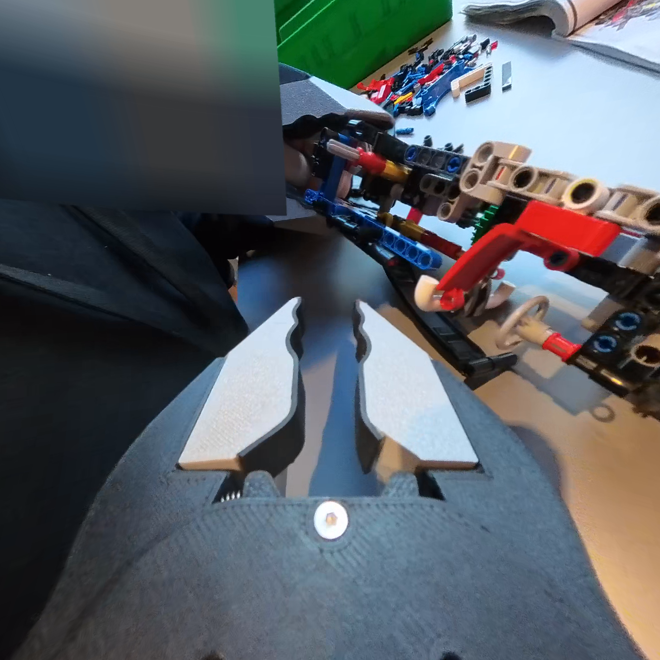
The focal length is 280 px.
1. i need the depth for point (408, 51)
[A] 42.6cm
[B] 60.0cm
[A]
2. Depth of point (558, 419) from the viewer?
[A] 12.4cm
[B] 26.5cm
[A]
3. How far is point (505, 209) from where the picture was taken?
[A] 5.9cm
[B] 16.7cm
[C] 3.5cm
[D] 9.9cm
[D]
